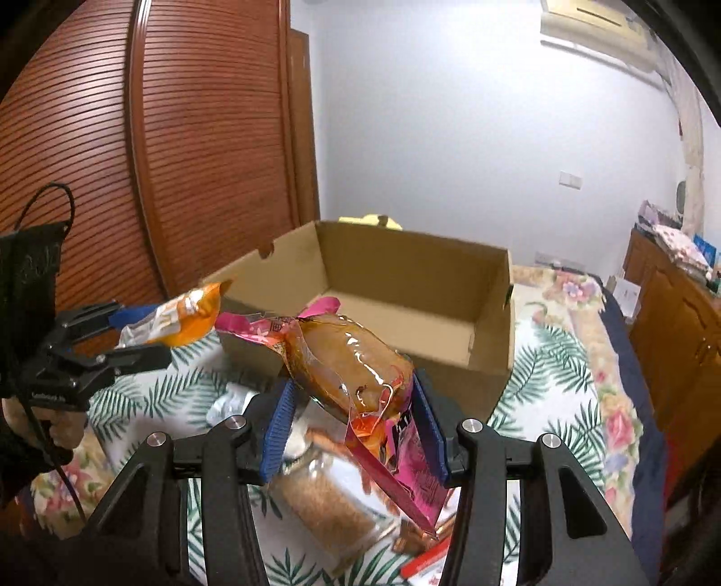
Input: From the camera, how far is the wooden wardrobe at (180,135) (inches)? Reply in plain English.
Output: I'd say 25.2 in.
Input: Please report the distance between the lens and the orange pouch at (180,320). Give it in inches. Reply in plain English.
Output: That's 5.6 in.
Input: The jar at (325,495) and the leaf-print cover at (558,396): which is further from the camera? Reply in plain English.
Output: Farther: the leaf-print cover
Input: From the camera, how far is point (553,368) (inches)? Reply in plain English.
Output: That's 11.6 in.
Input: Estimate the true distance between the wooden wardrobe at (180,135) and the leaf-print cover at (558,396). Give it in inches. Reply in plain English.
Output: Roughly 43.1 in in a straight line.
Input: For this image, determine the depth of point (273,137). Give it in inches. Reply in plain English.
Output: Approximately 39.8 in.
